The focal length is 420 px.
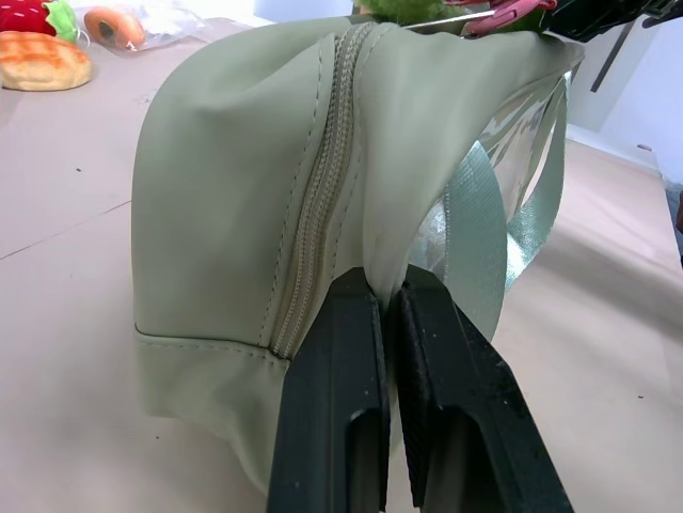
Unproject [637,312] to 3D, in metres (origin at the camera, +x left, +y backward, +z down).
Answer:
(-0.218, -0.311, 0.042)

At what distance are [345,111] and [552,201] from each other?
0.587ft

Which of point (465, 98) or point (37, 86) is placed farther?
point (37, 86)

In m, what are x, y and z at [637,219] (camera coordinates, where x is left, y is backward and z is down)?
(-0.313, -0.446, -0.039)

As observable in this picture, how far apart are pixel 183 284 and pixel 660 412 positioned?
0.27m

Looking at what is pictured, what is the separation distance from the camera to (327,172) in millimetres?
101

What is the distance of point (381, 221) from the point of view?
85mm

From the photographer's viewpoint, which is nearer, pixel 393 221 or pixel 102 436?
pixel 393 221

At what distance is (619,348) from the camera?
27.4cm

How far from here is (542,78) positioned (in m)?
0.14

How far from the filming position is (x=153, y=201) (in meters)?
0.11

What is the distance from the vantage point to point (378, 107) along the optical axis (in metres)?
0.09

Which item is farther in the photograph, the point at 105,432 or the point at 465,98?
the point at 105,432

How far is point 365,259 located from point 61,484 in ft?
0.49

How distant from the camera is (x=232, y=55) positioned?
0.366ft

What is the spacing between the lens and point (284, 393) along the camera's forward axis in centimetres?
6.4

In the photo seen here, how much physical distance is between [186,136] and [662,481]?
255 millimetres

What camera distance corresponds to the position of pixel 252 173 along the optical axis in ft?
0.35

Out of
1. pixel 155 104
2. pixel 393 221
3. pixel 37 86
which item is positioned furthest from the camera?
pixel 37 86

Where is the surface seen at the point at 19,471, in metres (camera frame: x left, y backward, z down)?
(0.119, -0.153, 0.080)

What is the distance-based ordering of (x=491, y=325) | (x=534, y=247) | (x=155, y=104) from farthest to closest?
(x=534, y=247) → (x=491, y=325) → (x=155, y=104)

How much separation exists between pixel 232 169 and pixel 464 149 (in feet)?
0.18

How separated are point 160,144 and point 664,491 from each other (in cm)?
25.8
